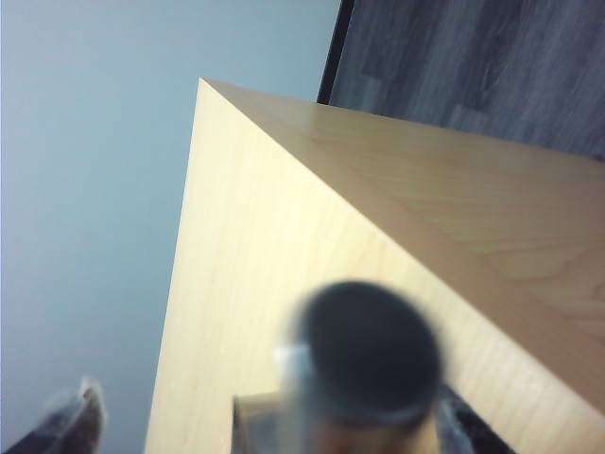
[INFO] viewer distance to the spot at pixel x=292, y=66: 160 cm.
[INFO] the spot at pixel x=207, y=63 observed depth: 145 cm.
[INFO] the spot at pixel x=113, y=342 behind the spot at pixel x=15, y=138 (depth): 38 cm.
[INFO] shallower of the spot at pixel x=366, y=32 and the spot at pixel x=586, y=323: The spot at pixel x=586, y=323.
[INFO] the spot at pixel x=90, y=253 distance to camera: 149 cm.
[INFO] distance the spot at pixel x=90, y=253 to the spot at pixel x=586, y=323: 159 cm.
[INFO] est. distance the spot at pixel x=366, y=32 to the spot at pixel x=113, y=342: 149 cm.
